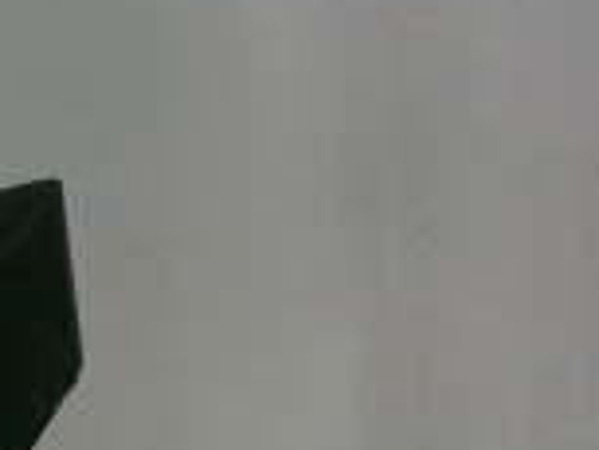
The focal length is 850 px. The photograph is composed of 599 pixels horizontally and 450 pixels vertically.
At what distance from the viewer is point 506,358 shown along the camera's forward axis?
8.41 inches

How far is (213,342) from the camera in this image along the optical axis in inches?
8.67

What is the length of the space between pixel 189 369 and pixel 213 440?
0.061 ft

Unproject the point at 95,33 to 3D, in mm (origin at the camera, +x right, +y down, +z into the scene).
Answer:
(-51, -49, 219)

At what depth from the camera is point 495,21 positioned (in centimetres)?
20.9

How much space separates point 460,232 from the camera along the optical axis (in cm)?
21.3

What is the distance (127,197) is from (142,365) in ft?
0.139

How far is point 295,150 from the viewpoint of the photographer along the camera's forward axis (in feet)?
0.708

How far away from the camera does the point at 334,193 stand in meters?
0.215

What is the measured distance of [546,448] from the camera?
214mm

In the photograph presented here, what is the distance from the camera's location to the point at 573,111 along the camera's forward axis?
209 mm

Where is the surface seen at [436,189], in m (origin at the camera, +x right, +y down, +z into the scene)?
(0.035, -0.009, 0.213)

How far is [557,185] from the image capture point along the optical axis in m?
0.210

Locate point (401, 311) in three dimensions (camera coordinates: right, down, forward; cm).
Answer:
(2.6, 2.1, 21.5)

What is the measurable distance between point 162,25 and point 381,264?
0.269 ft

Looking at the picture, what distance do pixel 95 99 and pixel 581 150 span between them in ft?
0.405

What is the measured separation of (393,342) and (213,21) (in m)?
0.093

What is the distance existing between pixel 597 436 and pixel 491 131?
0.082 meters
